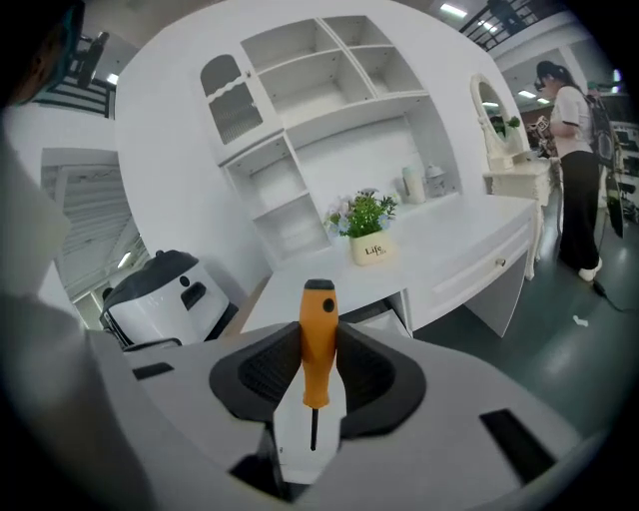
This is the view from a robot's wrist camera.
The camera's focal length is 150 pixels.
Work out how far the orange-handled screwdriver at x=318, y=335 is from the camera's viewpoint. Around 10.1 cm.
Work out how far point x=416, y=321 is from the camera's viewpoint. Around 31.1 cm.
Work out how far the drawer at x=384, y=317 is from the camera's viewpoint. Around 35.9 cm.
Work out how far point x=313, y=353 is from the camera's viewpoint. Around 10.1 cm.
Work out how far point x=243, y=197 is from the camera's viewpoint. Around 55.8 cm.
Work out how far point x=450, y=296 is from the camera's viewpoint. Around 29.2 cm.
